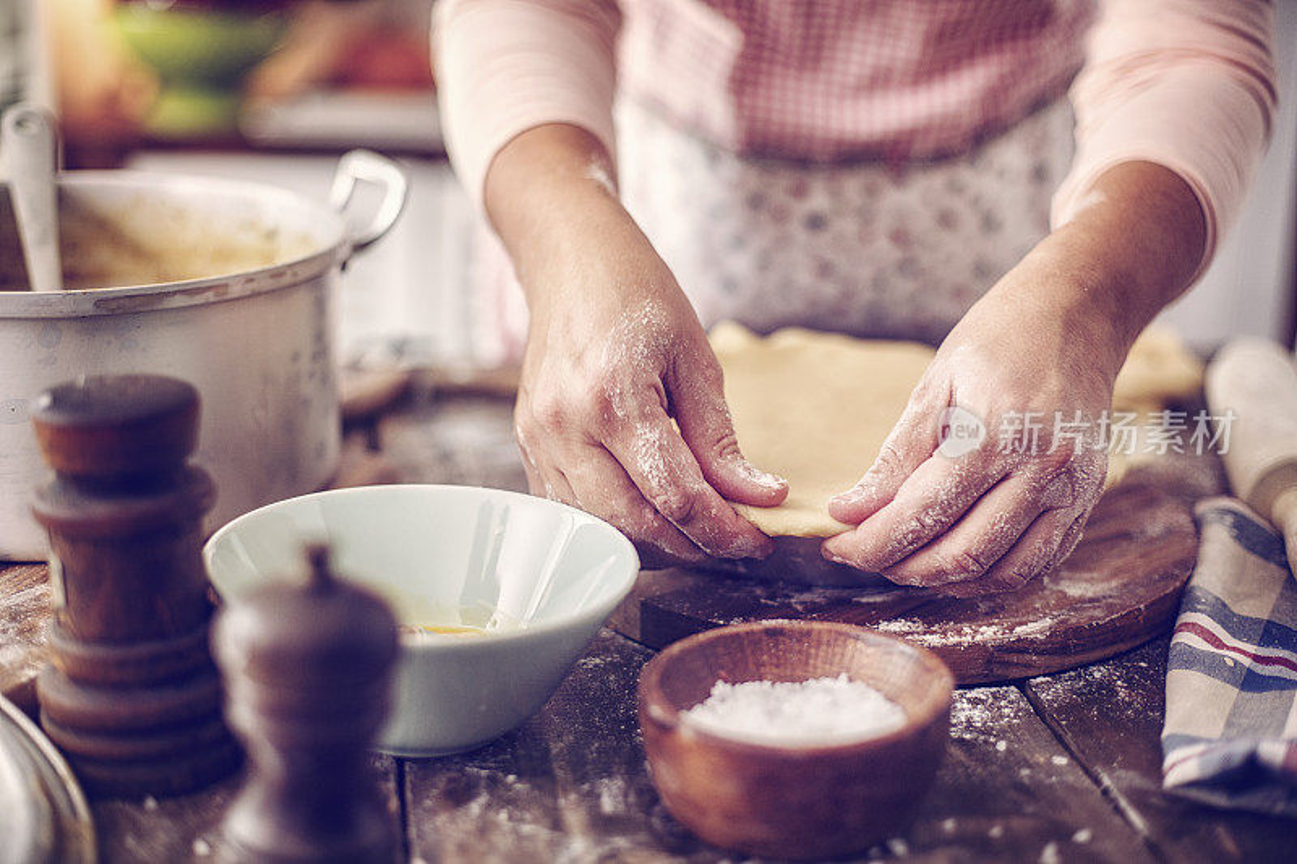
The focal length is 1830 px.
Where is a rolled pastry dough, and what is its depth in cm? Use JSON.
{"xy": [861, 404], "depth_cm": 97.4}
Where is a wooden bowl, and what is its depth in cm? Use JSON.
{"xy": [795, 777], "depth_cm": 62.5}
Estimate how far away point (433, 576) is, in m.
0.771
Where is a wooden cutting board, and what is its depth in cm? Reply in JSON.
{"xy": [975, 629], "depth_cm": 79.6}
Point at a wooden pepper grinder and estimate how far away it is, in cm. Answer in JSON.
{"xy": [130, 589], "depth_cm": 66.5}
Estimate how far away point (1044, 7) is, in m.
1.123
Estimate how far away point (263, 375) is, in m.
0.843
